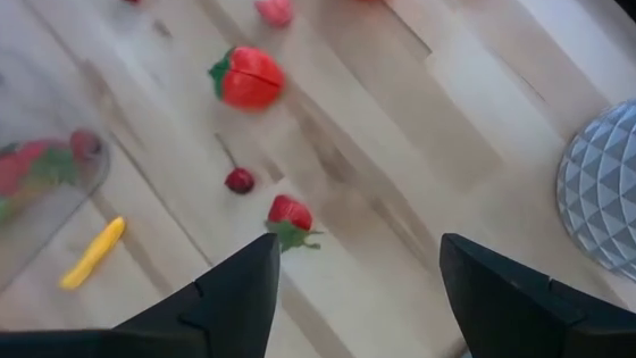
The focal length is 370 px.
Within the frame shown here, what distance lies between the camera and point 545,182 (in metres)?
0.263

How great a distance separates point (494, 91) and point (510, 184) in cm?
7.0

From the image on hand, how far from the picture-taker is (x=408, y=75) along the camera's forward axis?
278 mm

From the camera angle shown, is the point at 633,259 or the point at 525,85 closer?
the point at 633,259

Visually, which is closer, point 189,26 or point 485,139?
point 485,139

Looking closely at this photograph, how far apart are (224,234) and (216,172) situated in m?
0.048

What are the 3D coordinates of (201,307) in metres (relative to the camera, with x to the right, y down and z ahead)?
(-0.020, 0.022, 0.063)

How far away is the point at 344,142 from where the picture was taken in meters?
0.279

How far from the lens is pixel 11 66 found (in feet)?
1.017

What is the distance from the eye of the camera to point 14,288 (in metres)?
0.297

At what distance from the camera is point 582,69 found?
0.265 metres

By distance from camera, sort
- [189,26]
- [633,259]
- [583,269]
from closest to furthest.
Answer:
[633,259] → [583,269] → [189,26]

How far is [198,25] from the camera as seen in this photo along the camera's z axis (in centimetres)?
29.7

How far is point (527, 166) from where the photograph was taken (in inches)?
10.42

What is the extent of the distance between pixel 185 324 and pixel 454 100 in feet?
0.857

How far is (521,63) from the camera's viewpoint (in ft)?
0.886

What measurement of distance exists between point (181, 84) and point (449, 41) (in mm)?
209

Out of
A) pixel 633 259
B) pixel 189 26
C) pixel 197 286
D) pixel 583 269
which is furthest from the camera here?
pixel 189 26

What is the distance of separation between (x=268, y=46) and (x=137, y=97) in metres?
0.111

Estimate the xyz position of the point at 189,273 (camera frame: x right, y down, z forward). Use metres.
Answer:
(-0.098, 0.072, 0.284)

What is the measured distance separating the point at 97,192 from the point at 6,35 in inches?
5.98

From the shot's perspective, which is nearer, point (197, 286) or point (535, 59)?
point (197, 286)

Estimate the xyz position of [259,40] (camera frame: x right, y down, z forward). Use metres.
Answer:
(-0.045, -0.108, 0.291)
